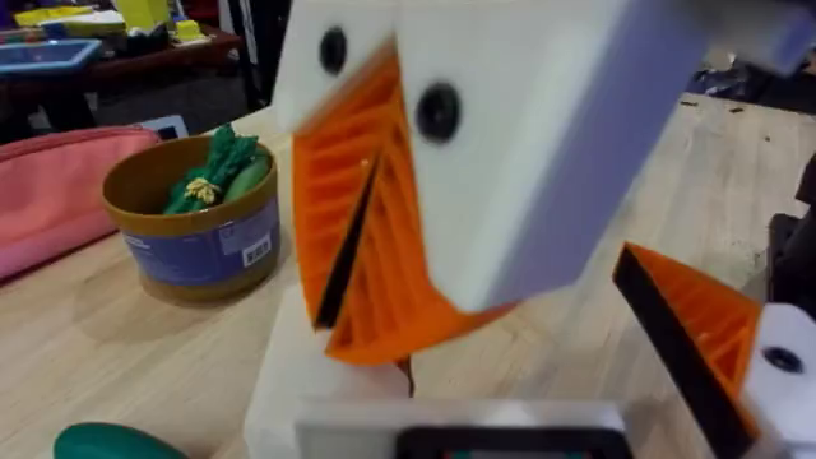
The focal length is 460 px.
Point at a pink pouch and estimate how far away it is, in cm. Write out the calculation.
Position in the image: (55, 166)
Edge pixels: (67, 133), (85, 243)
Apparent span = √((85 − 67)² + (243 − 133)²) = 111 px
True span ≈ 10.9 cm
Distance = focal length × true span ÷ apparent span = 460 × 10.9 ÷ 111 = 45.2 cm
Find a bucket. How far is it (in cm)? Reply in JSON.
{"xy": [205, 250], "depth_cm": 35.8}
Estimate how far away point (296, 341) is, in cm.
13.1
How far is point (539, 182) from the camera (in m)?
0.077
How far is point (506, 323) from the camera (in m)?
0.385
